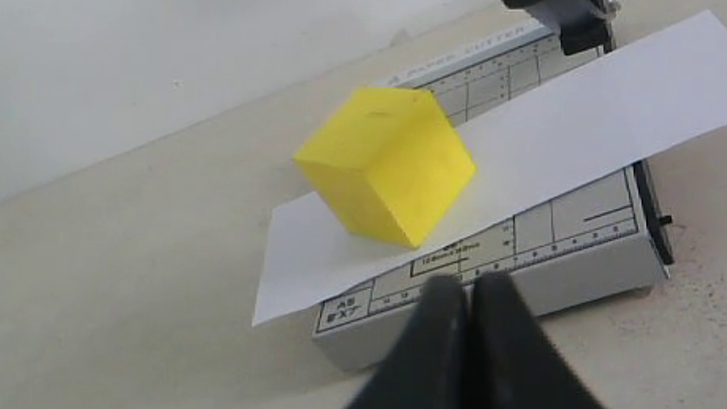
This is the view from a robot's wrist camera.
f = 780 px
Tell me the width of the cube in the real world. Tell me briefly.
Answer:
About 8.3 cm, judging by the image.
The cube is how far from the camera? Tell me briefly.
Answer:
I'd say 39.3 cm.
